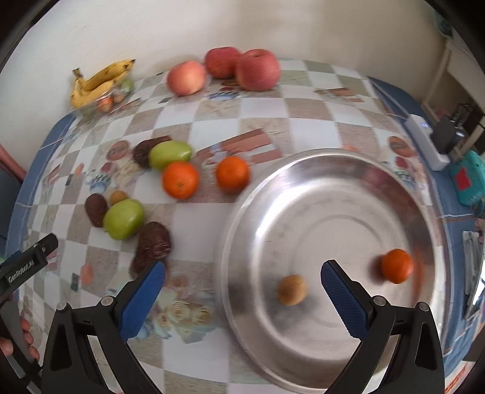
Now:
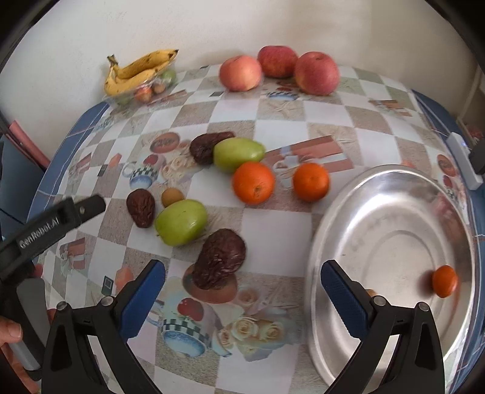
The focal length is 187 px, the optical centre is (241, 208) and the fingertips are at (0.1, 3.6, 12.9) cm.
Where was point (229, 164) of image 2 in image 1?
[161, 165]
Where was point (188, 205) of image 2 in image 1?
[126, 204]
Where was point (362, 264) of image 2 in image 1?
[290, 250]
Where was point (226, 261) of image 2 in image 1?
[153, 249]
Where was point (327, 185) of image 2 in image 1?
[246, 176]
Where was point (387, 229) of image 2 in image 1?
[320, 215]
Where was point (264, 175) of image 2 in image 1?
[186, 172]
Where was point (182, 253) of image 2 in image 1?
[128, 246]
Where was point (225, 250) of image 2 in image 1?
[152, 240]
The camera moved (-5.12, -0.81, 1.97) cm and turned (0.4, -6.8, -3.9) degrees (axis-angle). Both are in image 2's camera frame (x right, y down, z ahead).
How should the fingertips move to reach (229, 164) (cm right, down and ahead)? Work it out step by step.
Match in image 1: (161, 165)
Lens distortion: too large to triangulate
Depth ~ 18.0 cm
Right of the camera = (x - centre x) * depth / focal length = (229 - 241) * 18.0 / 187 = -1.2 cm
Down from the camera = (y - centre y) * depth / focal length = (164 - 208) * 18.0 / 187 = -4.2 cm
From the fingertips = (right, down, depth) - fingertips = (-1.2, -4.2, 18.0) - (0.1, 3.6, 12.9) = (-1.3, -7.8, 5.1) cm
Between the fingers? no
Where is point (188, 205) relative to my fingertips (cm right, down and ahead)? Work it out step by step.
Match in image 1: (126, 204)
Lens distortion: too large to triangulate
Depth ~ 15.9 cm
Right of the camera = (x - centre x) * depth / focal length = (188 - 241) * 15.9 / 187 = -4.5 cm
Down from the camera = (y - centre y) * depth / focal length = (205 - 208) * 15.9 / 187 = -0.3 cm
From the fingertips = (right, down, depth) - fingertips = (-4.5, -0.3, 15.9) - (0.1, 3.6, 12.9) = (-4.6, -3.9, 3.0) cm
Between the fingers? no
